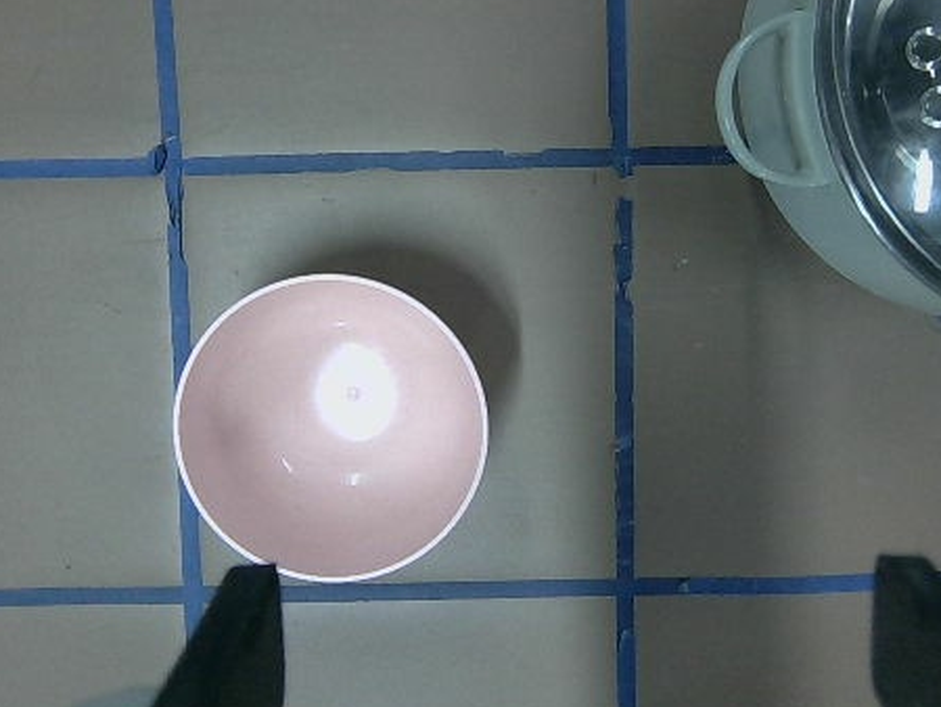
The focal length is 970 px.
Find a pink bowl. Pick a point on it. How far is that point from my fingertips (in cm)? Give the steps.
Where the fingertips would meet: pixel (570, 585), depth ≈ 16.0 cm
Pink bowl: pixel (329, 413), depth ≈ 52.3 cm
Forward = object depth - fingertip depth = 52.3 - 16.0 = 36.3 cm
Right of the fingertips ≈ -10.2 cm
Down from the fingertips ≈ 3.7 cm
Distance = √(forward² + right² + down²) = √(36.3² + (-10.2)² + 3.7²) = 37.9 cm
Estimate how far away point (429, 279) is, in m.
0.523
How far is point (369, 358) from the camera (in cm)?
52.0
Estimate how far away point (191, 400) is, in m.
0.462
